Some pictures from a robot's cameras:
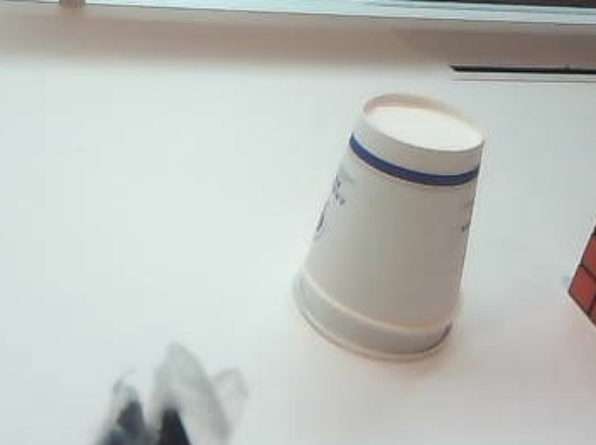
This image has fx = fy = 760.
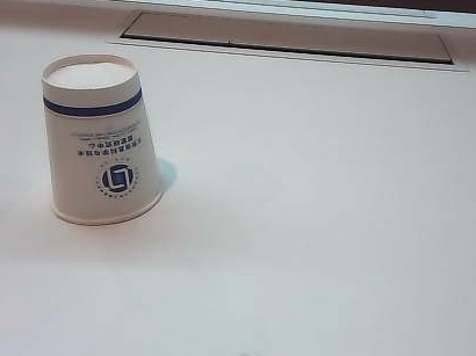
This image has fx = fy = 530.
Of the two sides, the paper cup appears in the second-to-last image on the right.
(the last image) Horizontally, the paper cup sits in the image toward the left.
